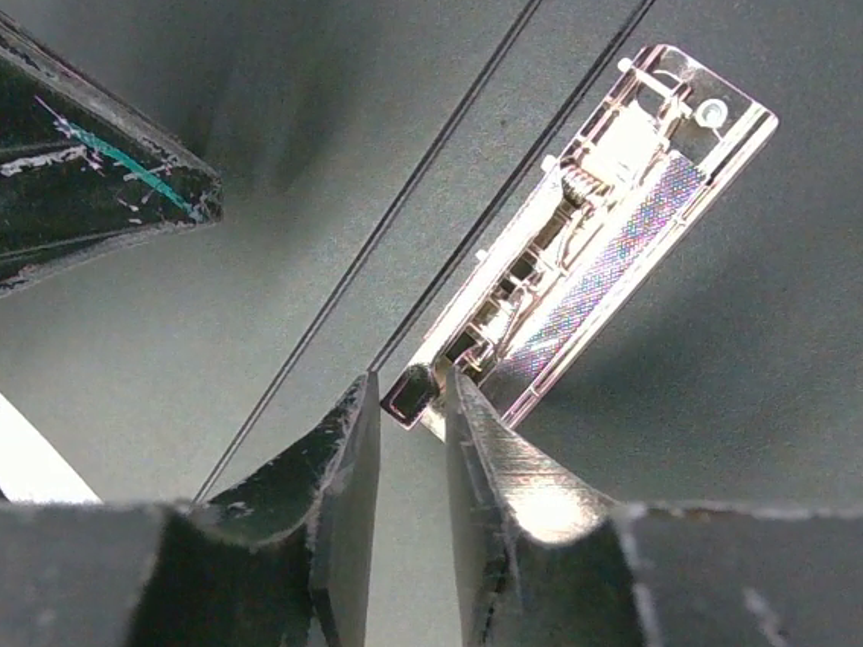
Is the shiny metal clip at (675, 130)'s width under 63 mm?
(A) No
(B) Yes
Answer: (B) Yes
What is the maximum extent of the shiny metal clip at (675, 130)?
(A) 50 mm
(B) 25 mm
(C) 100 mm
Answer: (C) 100 mm
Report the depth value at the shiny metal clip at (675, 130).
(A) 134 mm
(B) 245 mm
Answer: (A) 134 mm
